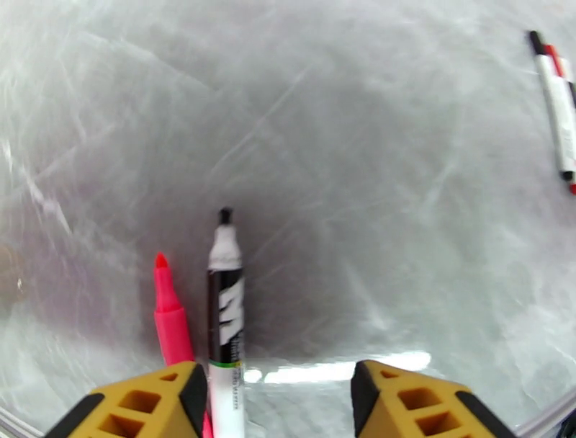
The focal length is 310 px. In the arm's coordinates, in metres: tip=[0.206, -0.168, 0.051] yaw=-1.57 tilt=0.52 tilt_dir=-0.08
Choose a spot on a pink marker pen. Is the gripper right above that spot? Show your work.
Pink marker pen: pixel (171, 317)
Going straight down, the gripper lands at: (280, 332)
Gap right in the image: about -0.049 m
Gap up in the image: about 0.009 m
Image right, in the arm's axes = (cos(yaw), sin(yaw)) = (cos(-1.57), sin(-1.57)) = (0.001, -1.000)
Image up, in the arm's axes = (-sin(yaw), cos(yaw)) = (1.000, 0.001)
Move = gap right * image right + gap up * image up = -0.049 * (0.001, -1.000) + 0.009 * (1.000, 0.001) = (0.009, 0.049) m
Goal = tip + move = (0.206, -0.168) + (0.009, 0.049) = (0.215, -0.119) m
Distance to move = sqrt(0.009^2 + 0.049^2) = 0.050 m
Lined up (within 0.02 m)? 0.050 >= 0.02, so no
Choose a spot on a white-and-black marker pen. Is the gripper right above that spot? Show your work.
White-and-black marker pen: pixel (227, 302)
Going straight down, the gripper lands at: (280, 332)
Gap right in the image: about -0.024 m
Gap up in the image: about 0.017 m
Image right, in the arm's axes = (cos(yaw), sin(yaw)) = (cos(-1.57), sin(-1.57)) = (0.001, -1.000)
Image up, in the arm's axes = (-sin(yaw), cos(yaw)) = (1.000, 0.001)
Move = gap right * image right + gap up * image up = -0.024 * (0.001, -1.000) + 0.017 * (1.000, 0.001) = (0.017, 0.024) m
Goal = tip + move = (0.206, -0.168) + (0.017, 0.024) = (0.223, -0.144) m
Distance to move = sqrt(0.017^2 + 0.024^2) = 0.029 m
Lined up (within 0.02 m)? 0.029 >= 0.02, so no
